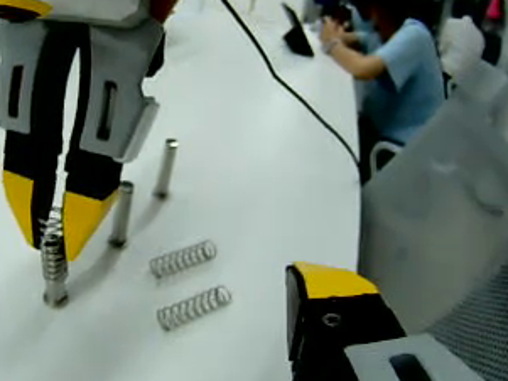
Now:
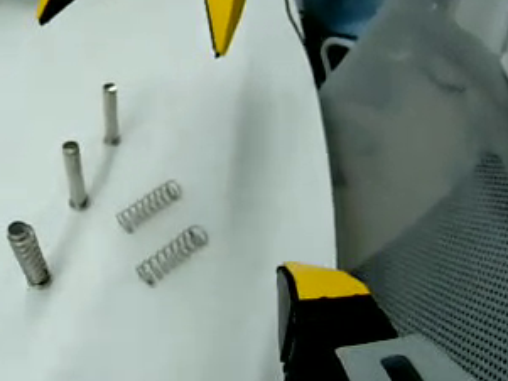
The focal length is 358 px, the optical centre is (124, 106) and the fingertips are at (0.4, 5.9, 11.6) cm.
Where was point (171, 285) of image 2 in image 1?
[188, 336]
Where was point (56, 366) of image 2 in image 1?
out of view
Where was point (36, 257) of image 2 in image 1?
[62, 275]
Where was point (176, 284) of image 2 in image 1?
[192, 335]
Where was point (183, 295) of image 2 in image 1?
[197, 348]
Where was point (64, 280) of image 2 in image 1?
[85, 307]
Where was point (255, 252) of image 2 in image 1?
[273, 320]
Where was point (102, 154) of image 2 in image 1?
[149, 202]
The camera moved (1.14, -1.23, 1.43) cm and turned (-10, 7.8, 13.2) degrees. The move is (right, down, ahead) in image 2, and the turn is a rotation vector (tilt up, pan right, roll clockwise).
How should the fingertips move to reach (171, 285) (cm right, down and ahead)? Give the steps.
Same point in image 1: (188, 336)
Lens distortion: too large to triangulate
Depth ~ 20.7 cm
Right of the camera ~ 3.0 cm
Down from the camera ~ 11.4 cm
Offset = (right, down, depth) - fingertips = (3.0, 11.4, 20.7) - (0.4, 5.9, 11.6) = (2.6, 5.5, 9.1) cm
Between the fingers? no
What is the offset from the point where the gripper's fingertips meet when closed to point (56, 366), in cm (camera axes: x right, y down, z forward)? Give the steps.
Same point in image 1: out of view, so can't triangulate
Depth ~ 16.1 cm
Right of the camera ~ -3.9 cm
Down from the camera ~ 14.8 cm
Offset = (right, down, depth) - fingertips = (-3.9, 14.8, 16.1) - (0.4, 5.9, 11.6) = (-4.3, 8.9, 4.5) cm
Between the fingers? no
